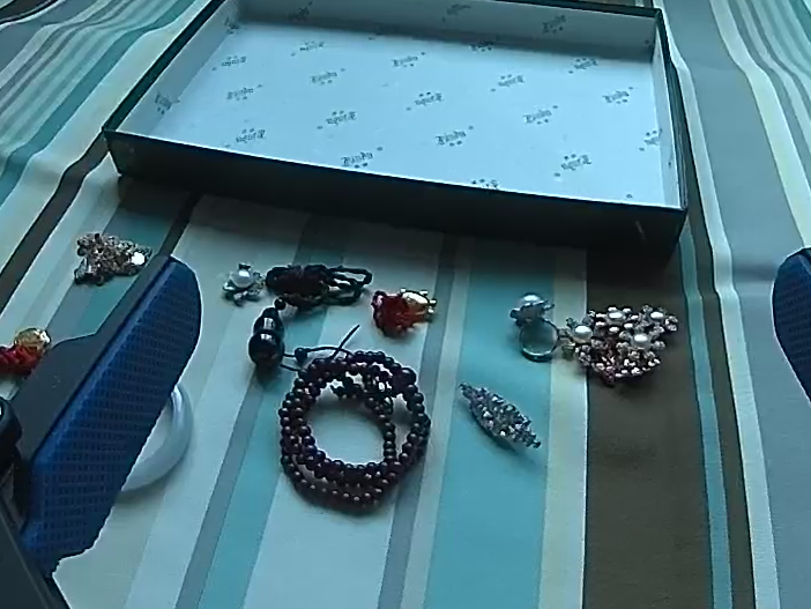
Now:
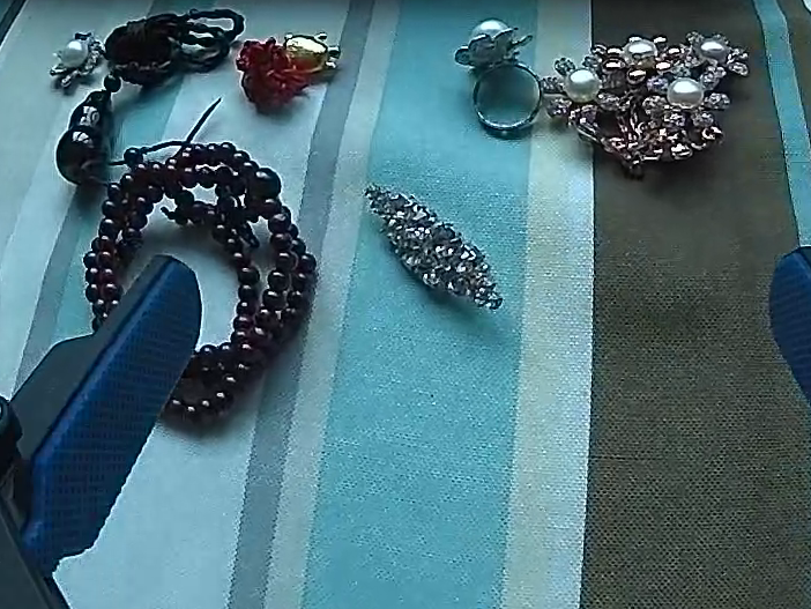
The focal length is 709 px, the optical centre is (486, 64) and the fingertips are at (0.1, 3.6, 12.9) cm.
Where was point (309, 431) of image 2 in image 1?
[427, 514]
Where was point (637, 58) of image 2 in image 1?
[613, 320]
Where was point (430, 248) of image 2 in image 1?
[499, 417]
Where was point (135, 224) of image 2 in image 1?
[311, 395]
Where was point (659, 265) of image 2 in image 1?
[622, 431]
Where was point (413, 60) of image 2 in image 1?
[479, 313]
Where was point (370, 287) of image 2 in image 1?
[461, 437]
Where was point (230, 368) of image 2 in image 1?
[384, 476]
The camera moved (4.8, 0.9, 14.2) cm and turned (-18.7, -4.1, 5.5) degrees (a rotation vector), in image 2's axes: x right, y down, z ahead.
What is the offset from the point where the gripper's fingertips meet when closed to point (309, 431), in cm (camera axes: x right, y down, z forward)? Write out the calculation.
In image 1: (427, 514)
Lens distortion: too large to triangulate
Depth ≈ 14.0 cm
Right of the camera ≈ -4.0 cm
Down from the camera ≈ 8.2 cm
From the fingertips = (right, down, depth) − fingertips = (-4.0, 8.2, 14.0) − (0.1, 3.6, 12.9) = (-4.1, 4.6, 1.1) cm
Between the fingers? no
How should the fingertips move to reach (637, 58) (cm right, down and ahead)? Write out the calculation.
In image 1: (613, 320)
Lens distortion: too large to triangulate
Depth ≈ 18.7 cm
Right of the camera = (x − centre x) × depth ÷ focal length = (637 − 486) × 18.7 ÷ 709 = 4.0 cm
Down from the camera = (y − centre y) × depth ÷ focal length = (58 − 64) × 18.7 ÷ 709 = -0.2 cm
From the fingertips = (right, down, depth) − fingertips = (4.0, -0.2, 18.7) − (0.1, 3.6, 12.9) = (3.9, -3.8, 5.8) cm
Between the fingers? no
